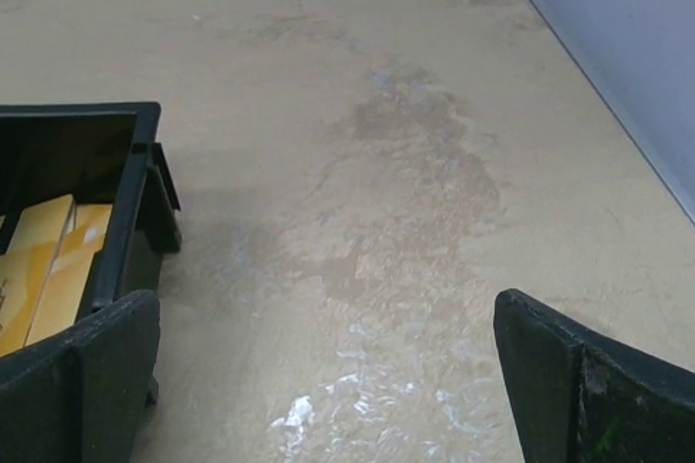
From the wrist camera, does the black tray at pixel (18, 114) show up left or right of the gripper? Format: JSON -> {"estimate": "left"}
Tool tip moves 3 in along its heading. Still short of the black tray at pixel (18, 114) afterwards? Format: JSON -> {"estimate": true}
